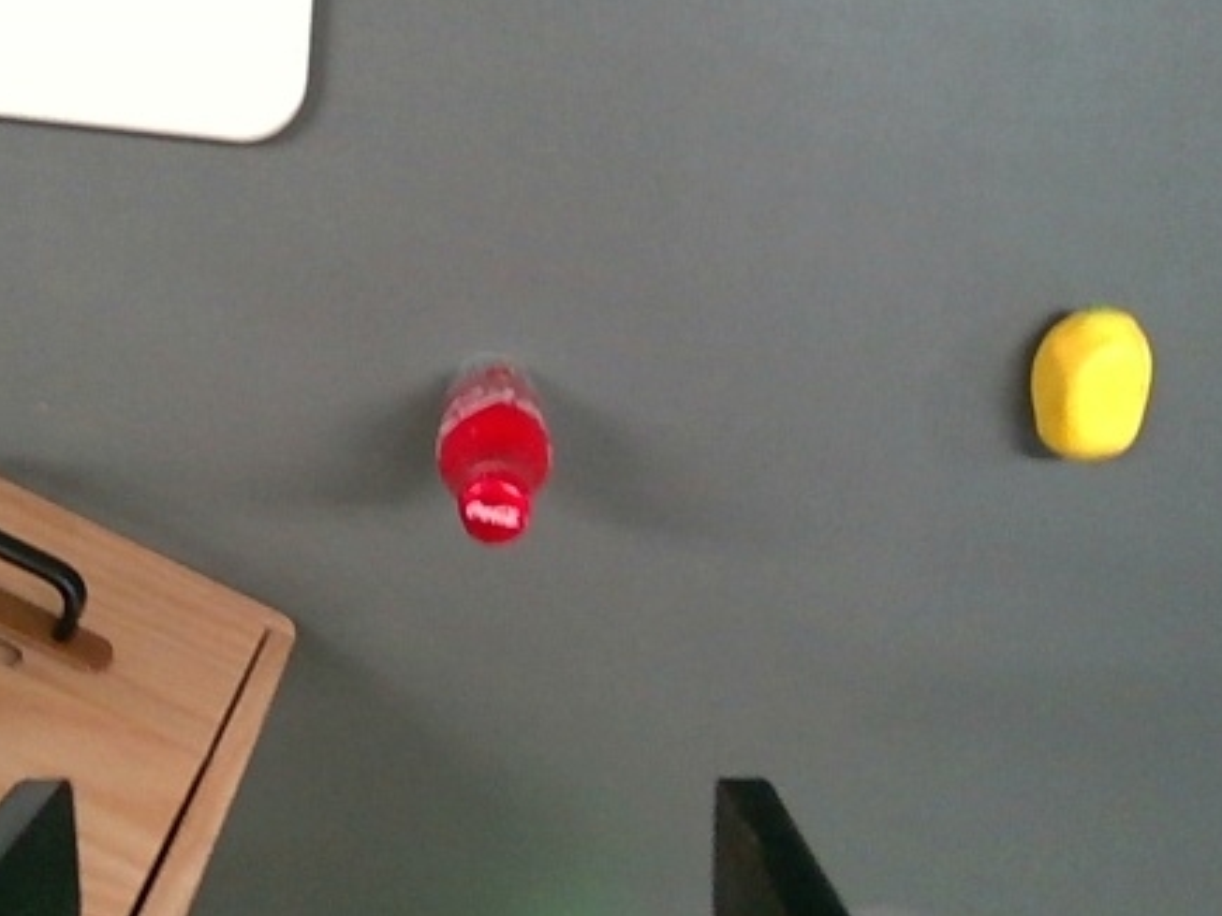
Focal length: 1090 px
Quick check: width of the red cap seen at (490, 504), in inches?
1.1 in

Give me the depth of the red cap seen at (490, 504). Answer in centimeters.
41.2 cm

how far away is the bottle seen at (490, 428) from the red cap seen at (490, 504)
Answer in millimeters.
68 mm

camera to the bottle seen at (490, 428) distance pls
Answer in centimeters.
47.4 cm

